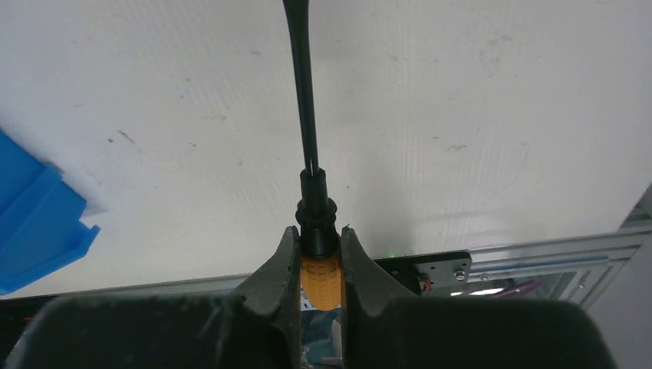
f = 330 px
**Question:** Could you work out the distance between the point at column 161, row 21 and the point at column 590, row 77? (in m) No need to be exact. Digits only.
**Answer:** 0.32

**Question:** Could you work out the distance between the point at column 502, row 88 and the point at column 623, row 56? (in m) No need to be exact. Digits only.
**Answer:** 0.09

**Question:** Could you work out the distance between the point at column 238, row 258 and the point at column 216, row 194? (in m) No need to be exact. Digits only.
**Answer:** 0.12

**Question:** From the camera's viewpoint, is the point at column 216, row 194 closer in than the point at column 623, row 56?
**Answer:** No.

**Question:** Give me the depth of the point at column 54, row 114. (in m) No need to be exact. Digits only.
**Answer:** 0.27

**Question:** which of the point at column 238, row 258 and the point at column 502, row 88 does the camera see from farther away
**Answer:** point at column 238, row 258

